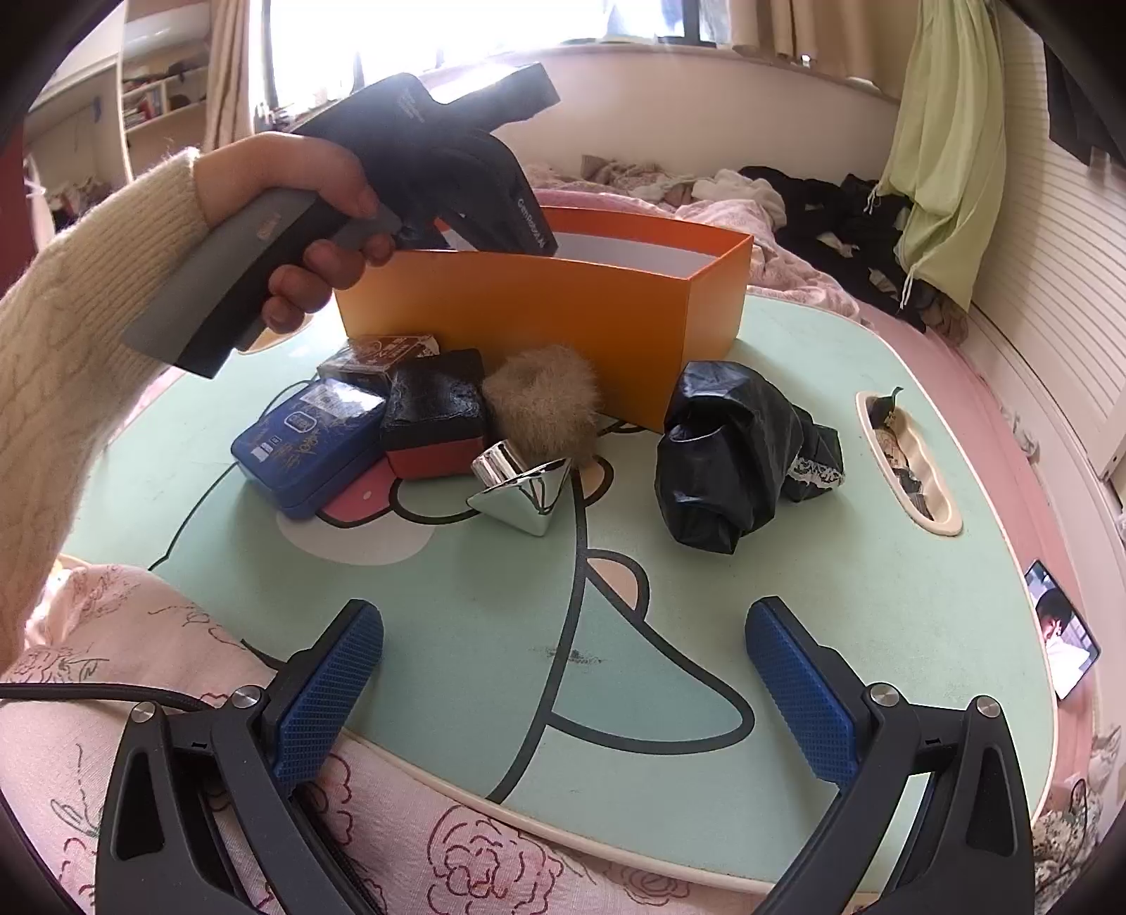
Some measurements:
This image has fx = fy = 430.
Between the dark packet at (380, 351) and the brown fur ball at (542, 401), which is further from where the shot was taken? My answer is the dark packet.
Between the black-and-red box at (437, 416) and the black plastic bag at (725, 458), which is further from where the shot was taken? My answer is the black-and-red box.
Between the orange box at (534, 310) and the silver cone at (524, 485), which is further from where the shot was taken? My answer is the orange box.
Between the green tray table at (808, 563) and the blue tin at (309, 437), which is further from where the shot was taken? My answer is the blue tin.
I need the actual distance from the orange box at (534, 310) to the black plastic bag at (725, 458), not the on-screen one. 106 mm or so.
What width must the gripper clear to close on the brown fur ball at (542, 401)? roughly 39 mm
